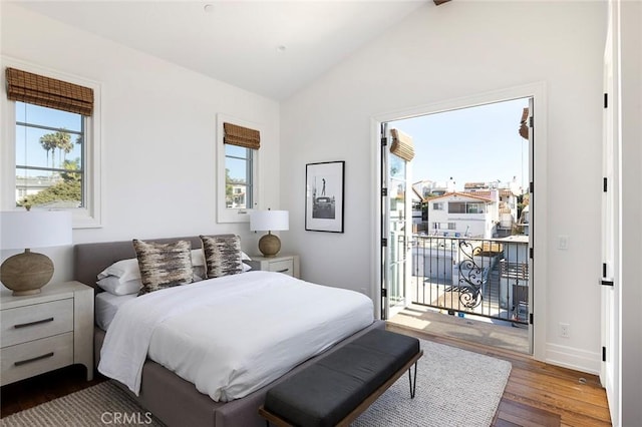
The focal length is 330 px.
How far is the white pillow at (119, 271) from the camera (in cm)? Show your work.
Endpoints: (97, 275), (139, 267)
Actual size ≈ 36.1 cm
Size in the image = √((139 − 97)² + (275 − 267)²) = 43 px
Depth = focal length × actual size / size in the image = 330 × 36.1 / 43 = 277.0 cm
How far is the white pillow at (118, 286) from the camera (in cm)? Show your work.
Endpoints: (96, 283), (142, 287)
Actual size ≈ 38.2 cm
Size in the image = √((142 − 96)² + (287 − 283)²) = 46 px
Depth = focal length × actual size / size in the image = 330 × 38.2 / 46 = 274.0 cm
